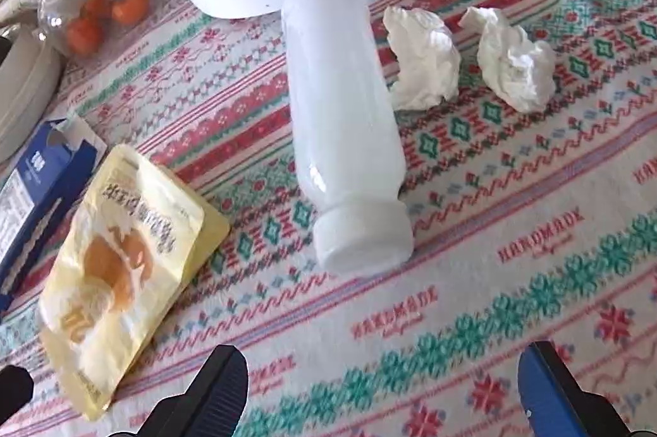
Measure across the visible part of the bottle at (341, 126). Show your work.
Physical size ≈ 4.7 cm
Edge pixels: (293, 138), (394, 114)
Apparent size = √((394 - 293)² + (138 - 114)²) = 104 px
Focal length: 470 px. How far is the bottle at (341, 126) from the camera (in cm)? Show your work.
Distance from the camera = focal length · physical size / apparent size = 470 · 4.7 / 104 = 21.2 cm
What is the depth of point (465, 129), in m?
0.227
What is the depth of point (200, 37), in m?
0.336
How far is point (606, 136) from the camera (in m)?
0.201
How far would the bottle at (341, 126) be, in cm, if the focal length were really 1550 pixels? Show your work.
Distance from the camera = focal length · physical size / apparent size = 1550 · 4.7 / 104 = 70.0 cm
